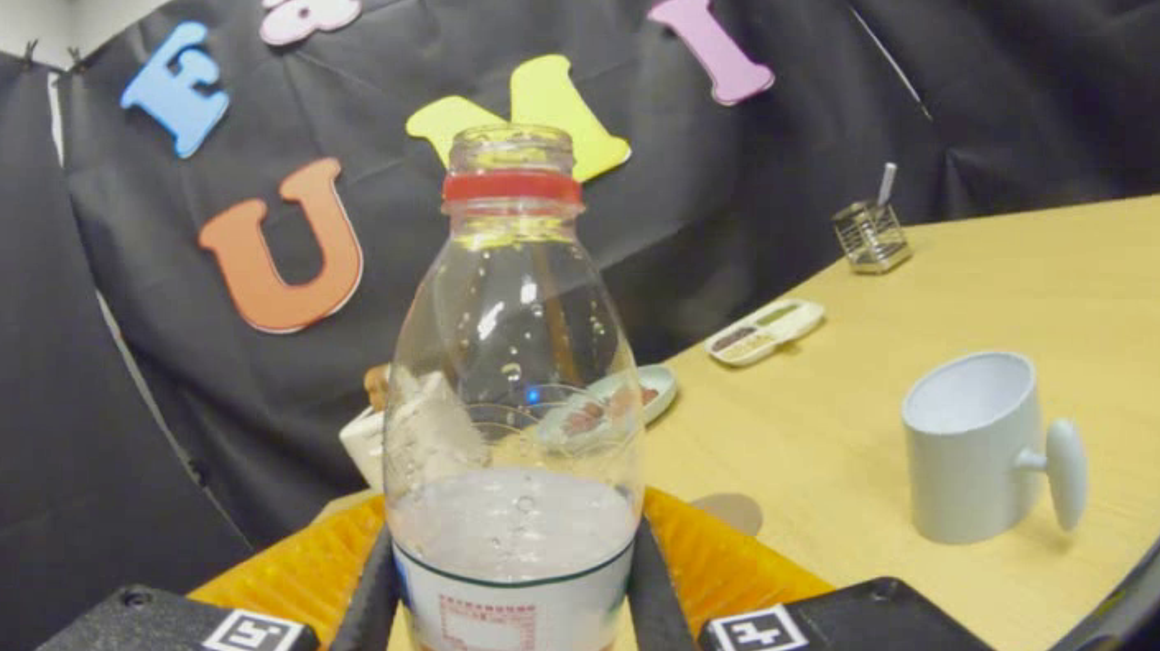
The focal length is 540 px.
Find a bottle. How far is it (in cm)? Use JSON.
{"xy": [512, 385], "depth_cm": 9.9}
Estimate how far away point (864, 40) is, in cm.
92.0
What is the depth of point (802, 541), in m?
0.262
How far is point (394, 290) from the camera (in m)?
0.910
